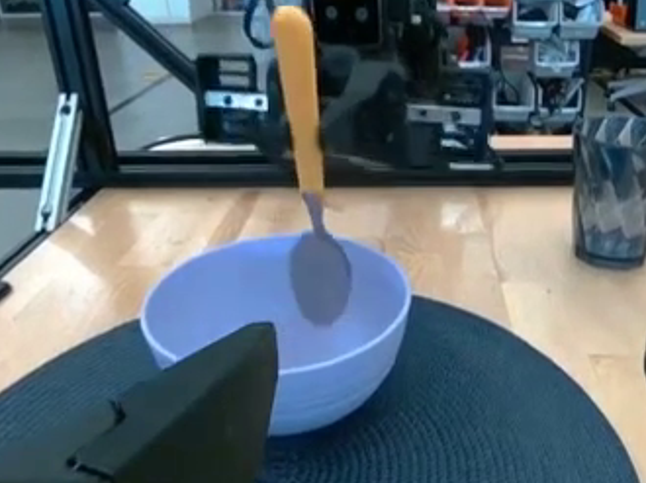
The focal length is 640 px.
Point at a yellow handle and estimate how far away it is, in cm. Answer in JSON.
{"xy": [292, 28], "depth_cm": 27.9}
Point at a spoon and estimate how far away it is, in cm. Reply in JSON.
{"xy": [320, 259], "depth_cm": 41.6}
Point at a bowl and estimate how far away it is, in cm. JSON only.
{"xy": [224, 292], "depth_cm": 40.4}
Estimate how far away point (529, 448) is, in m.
0.351
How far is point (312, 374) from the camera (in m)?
0.299
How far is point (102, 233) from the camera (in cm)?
60.4
